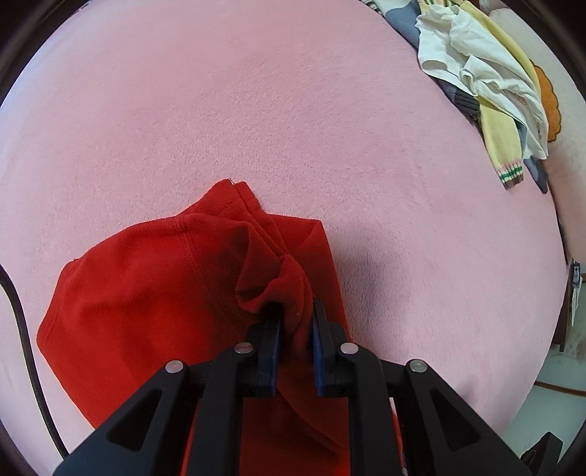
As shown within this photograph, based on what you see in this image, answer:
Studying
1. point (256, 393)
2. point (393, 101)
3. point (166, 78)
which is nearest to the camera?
point (256, 393)

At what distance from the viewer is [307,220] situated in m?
0.126

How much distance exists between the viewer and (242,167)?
0.129 meters

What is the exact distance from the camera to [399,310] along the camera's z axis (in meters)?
0.139

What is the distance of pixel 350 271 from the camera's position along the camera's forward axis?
0.442 ft

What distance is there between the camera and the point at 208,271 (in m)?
0.104

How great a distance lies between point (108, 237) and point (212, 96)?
11.8 centimetres

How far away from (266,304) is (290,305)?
0.038 ft

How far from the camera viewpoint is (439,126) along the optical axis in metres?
0.172

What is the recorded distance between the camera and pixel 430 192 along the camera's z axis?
156 mm

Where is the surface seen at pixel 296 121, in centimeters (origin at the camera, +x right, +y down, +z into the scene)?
(0.3, -8.7, 13.9)

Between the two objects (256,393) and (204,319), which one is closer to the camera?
(256,393)

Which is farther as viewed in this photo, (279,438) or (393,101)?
(393,101)

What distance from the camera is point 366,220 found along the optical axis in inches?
5.54

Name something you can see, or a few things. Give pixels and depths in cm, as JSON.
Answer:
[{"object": "red fleece garment", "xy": [146, 293], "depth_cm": 9.8}, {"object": "pink blanket", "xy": [256, 110], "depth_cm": 13.5}]

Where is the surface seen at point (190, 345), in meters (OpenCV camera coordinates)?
(-0.051, 0.049, 0.098)

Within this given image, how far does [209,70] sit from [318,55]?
0.325 feet

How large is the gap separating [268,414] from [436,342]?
0.136 m
